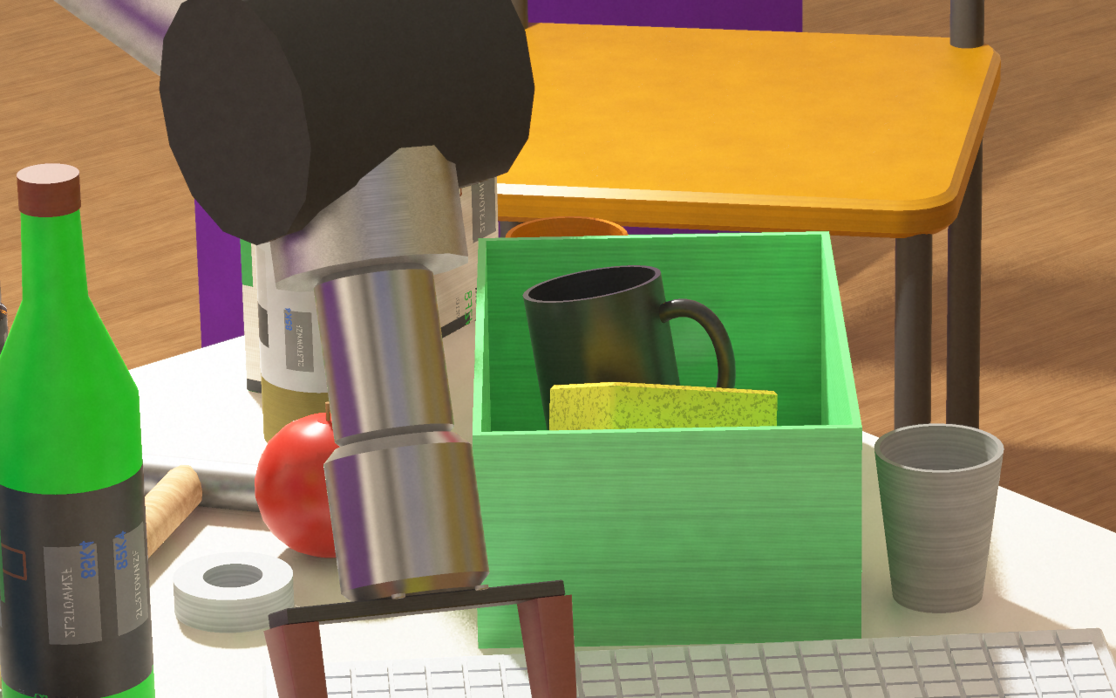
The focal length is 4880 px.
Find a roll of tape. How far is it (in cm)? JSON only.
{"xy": [232, 591], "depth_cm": 257.3}
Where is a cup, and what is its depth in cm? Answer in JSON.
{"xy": [938, 512], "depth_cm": 254.8}
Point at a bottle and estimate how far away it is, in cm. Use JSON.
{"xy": [69, 475], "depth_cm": 235.9}
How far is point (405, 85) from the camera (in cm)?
177.7
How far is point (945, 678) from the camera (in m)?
2.46
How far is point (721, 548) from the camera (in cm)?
252.6
